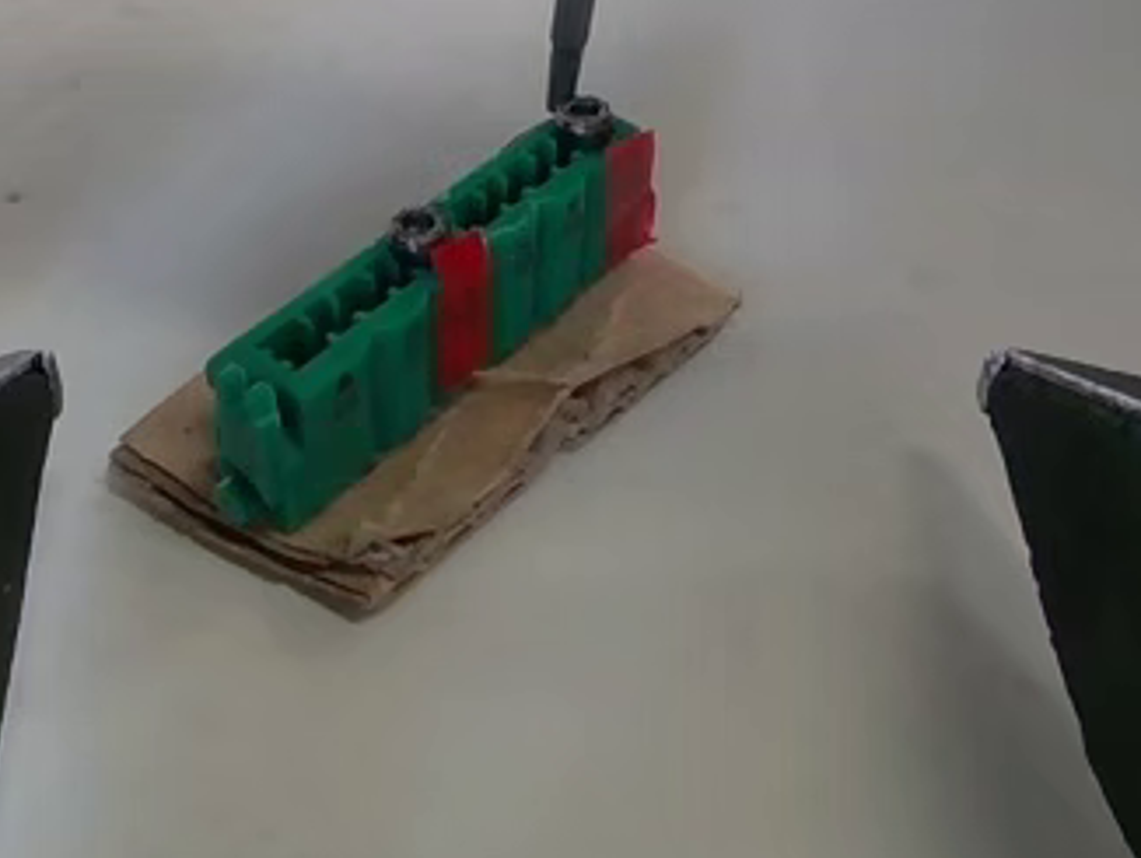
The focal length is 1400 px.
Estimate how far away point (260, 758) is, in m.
0.10
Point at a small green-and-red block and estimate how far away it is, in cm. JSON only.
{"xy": [334, 383], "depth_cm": 10.5}
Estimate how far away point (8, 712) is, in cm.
10.0
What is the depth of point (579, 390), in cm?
11.9
